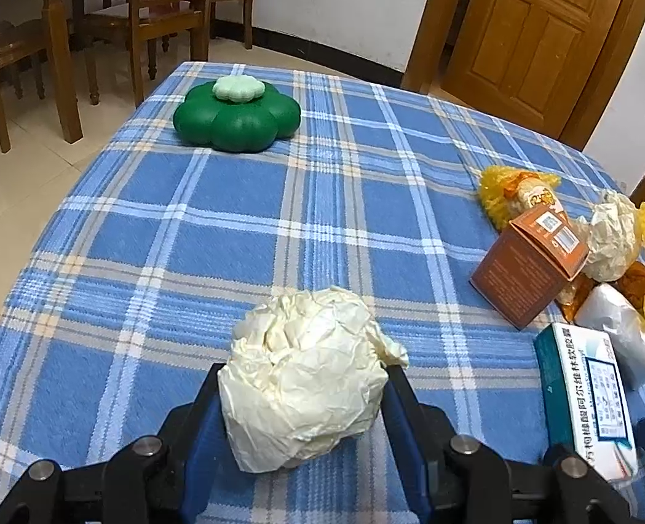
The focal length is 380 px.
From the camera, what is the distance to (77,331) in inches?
5.66

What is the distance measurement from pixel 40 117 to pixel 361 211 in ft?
5.790

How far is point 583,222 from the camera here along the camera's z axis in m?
0.191

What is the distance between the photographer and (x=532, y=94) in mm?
1680

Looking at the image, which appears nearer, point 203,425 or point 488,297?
point 203,425

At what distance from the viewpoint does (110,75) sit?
1.602 m

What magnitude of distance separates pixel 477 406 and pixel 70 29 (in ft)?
5.782

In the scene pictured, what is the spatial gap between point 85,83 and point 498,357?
209.7 centimetres

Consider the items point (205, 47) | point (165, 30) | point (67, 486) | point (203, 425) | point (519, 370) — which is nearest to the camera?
point (67, 486)

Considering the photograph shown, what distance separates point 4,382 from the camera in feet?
0.384

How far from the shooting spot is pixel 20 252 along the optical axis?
32.04 inches

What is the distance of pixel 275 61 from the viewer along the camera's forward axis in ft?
6.259

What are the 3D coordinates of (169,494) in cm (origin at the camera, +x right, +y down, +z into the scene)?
(-3.0, 4.6, 6.0)

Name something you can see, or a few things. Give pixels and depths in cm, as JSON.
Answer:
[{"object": "pale green lid", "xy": [239, 88], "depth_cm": 24.6}, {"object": "blue plaid tablecloth", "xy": [144, 251], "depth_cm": 18.1}]

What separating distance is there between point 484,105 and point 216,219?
2.170 meters

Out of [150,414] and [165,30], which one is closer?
[150,414]

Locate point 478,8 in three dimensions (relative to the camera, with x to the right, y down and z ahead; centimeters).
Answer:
(87.6, -142.1, 164.1)

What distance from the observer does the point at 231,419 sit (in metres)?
0.096
